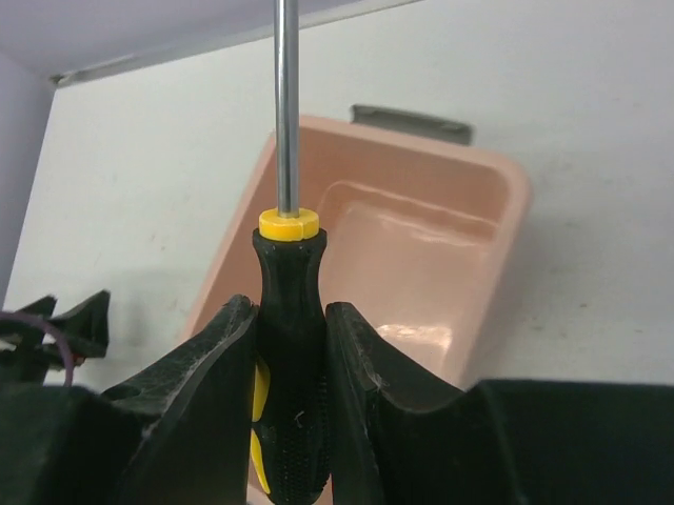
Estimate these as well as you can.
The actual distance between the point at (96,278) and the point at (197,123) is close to 26 cm.
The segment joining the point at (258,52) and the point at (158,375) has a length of 63 cm.
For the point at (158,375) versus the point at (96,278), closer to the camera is the point at (158,375).
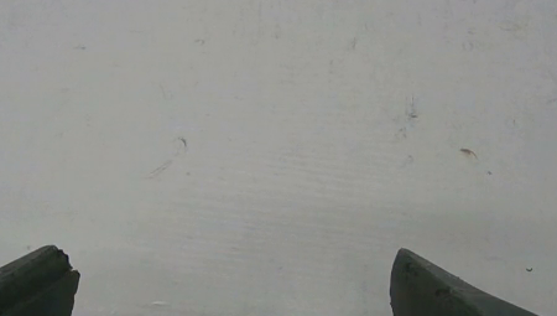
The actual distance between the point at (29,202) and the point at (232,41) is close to 11 cm.
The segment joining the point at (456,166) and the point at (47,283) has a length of 16 cm.
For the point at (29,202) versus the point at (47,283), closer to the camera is the point at (47,283).
